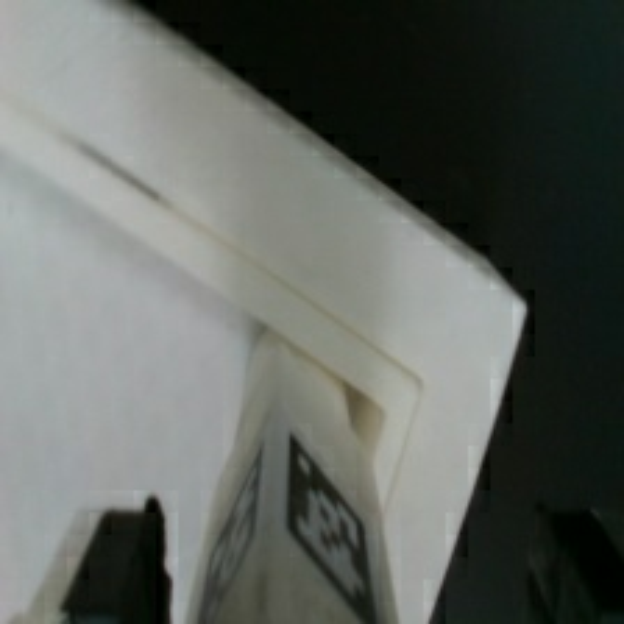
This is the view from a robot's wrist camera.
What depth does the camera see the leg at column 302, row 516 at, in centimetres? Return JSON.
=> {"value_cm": 7.7}
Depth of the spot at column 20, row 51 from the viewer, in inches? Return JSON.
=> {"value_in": 3.9}
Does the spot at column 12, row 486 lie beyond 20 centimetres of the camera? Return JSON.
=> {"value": false}
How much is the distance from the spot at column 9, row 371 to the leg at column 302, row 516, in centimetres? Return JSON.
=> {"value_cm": 11.3}
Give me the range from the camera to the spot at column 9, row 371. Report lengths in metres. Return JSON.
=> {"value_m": 0.139}
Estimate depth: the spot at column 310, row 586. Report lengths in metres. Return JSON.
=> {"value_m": 0.071}
